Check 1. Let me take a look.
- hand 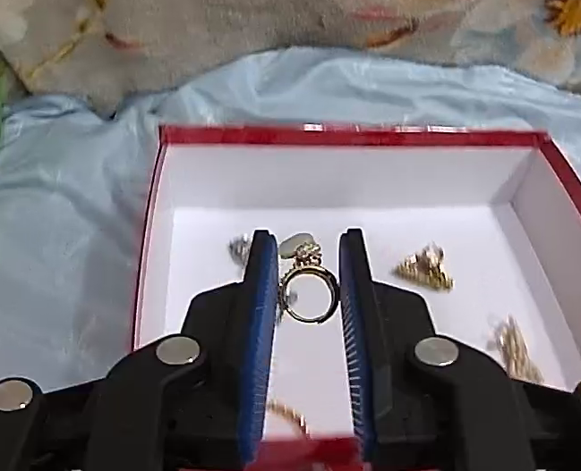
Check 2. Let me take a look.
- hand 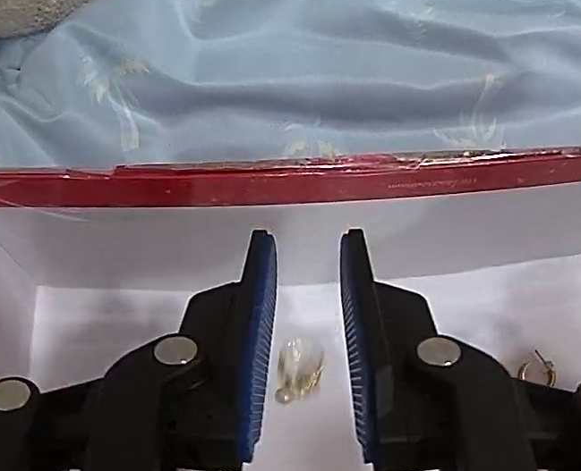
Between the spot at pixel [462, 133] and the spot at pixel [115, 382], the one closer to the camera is the spot at pixel [115, 382].
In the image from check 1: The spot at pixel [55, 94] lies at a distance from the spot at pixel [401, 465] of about 554 mm.
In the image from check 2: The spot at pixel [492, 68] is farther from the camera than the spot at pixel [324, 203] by 65 mm.
